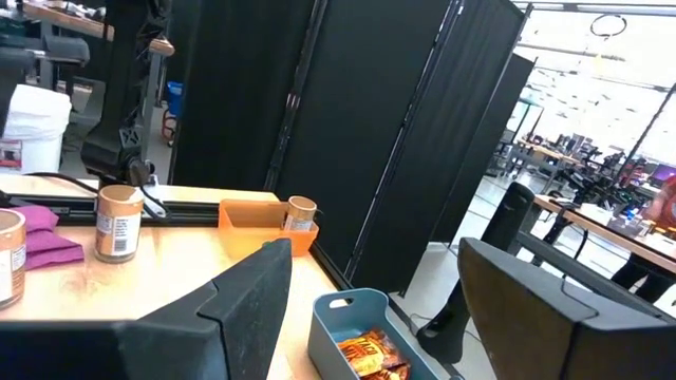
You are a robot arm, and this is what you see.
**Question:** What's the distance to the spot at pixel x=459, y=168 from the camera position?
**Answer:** 198.3 cm

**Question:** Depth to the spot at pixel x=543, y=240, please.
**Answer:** 272.9 cm

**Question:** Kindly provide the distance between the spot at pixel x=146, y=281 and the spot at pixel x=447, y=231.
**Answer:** 296.7 cm

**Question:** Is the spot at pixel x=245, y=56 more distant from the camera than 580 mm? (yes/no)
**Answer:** yes

